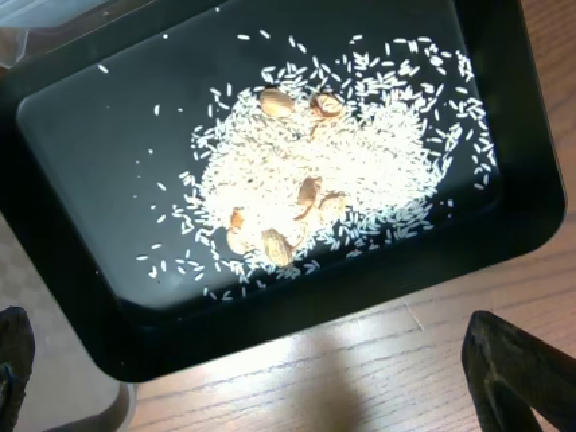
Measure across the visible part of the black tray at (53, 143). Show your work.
Real span ≈ 26.9 cm
Opposite edges: (12, 228), (531, 55)
Span in pixels = sqrt((531 - 12)^2 + (228 - 55)^2) = 547 px
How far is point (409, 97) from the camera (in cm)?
24.0
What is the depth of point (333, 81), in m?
0.239
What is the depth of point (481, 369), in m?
0.089
